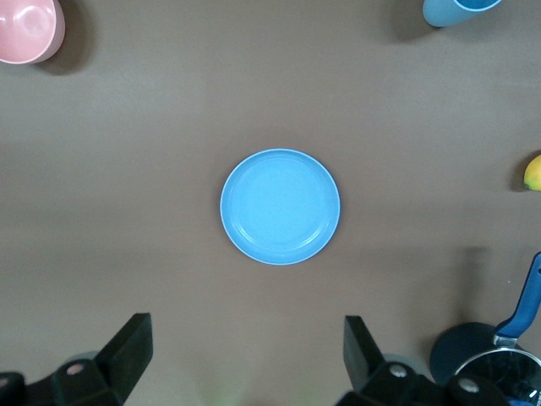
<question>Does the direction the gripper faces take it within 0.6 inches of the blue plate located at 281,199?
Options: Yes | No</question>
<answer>No</answer>
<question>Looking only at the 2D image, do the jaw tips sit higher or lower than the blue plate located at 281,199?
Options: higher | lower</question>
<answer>lower</answer>
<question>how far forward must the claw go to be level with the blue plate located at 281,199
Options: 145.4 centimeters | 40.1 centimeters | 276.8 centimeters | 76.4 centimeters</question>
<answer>40.1 centimeters</answer>
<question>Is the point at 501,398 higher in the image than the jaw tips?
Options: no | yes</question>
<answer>no</answer>
